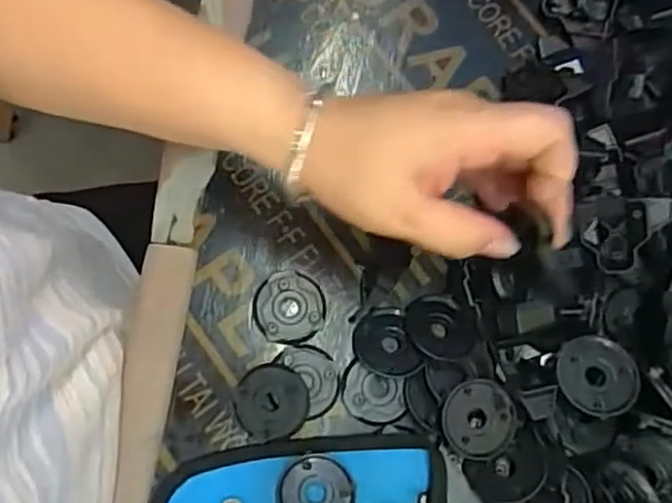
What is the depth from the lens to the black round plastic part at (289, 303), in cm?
39.0
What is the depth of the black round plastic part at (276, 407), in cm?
37.6
